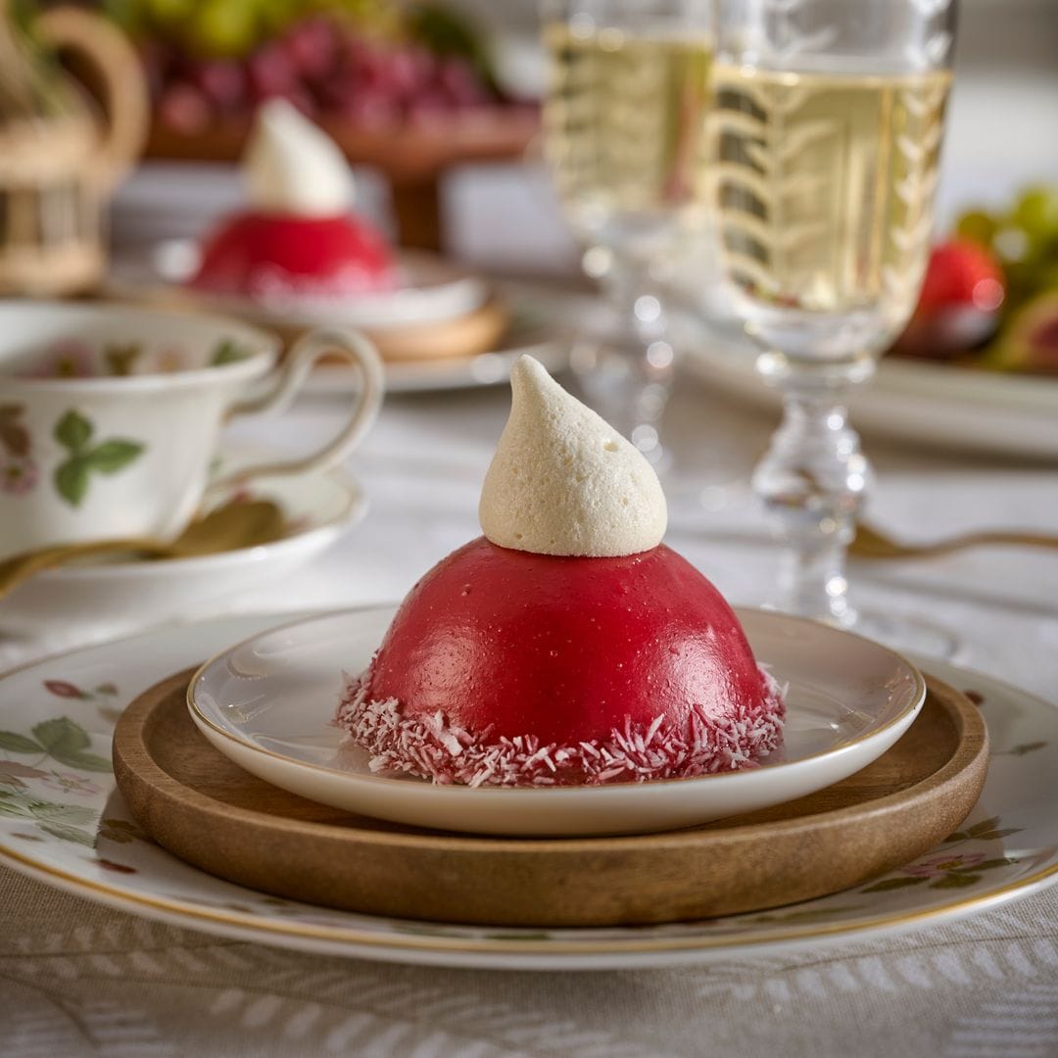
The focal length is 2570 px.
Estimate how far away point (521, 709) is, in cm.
48.5
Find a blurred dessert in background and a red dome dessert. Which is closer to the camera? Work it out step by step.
Blurred dessert in background: pixel (295, 221), depth ~ 106.0 cm
Red dome dessert: pixel (562, 631), depth ~ 49.0 cm
Compare the depths: 49.0 < 106.0
Answer: red dome dessert
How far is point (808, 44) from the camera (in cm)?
65.2
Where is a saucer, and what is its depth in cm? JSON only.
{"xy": [314, 762], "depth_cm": 48.8}
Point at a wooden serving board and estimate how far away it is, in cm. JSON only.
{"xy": [545, 867], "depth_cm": 43.6}
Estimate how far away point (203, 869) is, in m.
0.460
